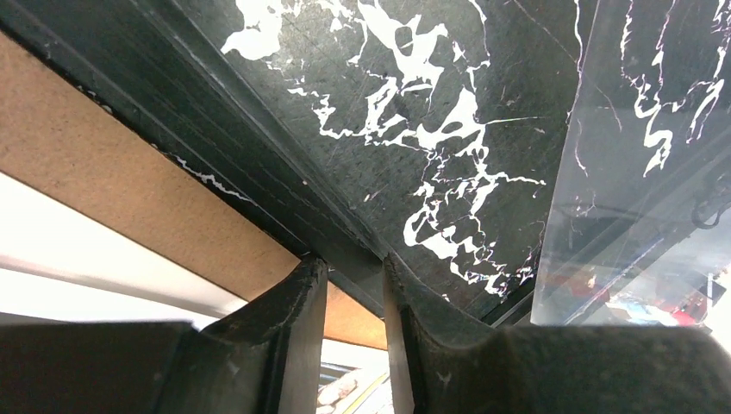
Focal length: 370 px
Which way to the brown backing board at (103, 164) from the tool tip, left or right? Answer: left
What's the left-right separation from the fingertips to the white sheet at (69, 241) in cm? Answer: left: 7.6 cm
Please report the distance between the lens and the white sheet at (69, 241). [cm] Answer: 9.9 cm
